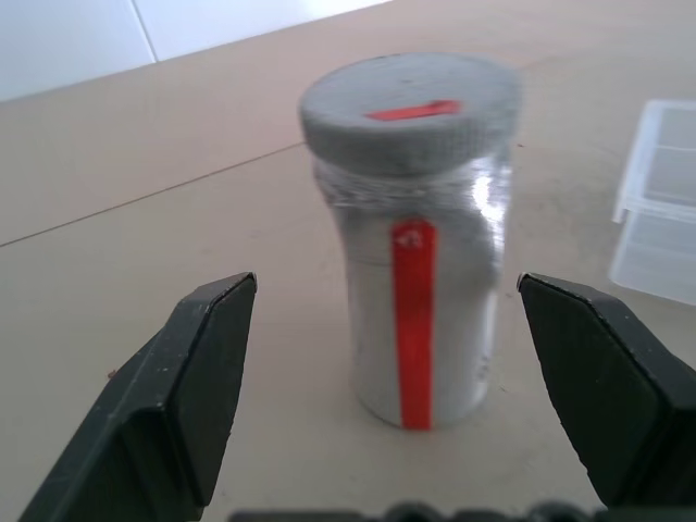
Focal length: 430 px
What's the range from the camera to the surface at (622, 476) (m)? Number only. 0.066
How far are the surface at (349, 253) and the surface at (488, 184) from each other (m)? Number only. 0.039
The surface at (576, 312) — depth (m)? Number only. 0.079
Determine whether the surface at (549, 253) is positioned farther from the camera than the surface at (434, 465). Yes
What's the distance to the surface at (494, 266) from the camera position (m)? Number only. 0.116
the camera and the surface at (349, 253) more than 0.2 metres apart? No
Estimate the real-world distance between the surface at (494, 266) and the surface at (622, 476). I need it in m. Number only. 0.060
